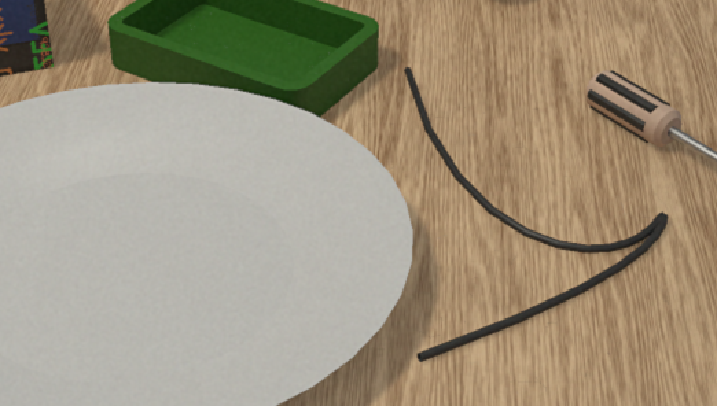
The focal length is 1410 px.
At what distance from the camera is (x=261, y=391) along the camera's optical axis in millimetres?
575

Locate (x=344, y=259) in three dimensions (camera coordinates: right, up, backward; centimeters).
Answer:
(-0.7, -2.6, -65.4)

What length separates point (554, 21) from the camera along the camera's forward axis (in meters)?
0.856

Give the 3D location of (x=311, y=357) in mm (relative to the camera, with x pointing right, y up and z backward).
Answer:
(-20, -65, -593)

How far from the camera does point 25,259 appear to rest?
66.4cm

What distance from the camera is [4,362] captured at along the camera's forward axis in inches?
23.94

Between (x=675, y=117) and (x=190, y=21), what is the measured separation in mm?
294

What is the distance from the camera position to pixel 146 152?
0.728m

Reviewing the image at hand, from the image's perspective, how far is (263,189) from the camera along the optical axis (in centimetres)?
70.6

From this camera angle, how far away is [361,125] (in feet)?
2.505

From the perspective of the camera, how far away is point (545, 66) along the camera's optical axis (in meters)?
0.814

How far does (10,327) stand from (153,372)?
0.234ft

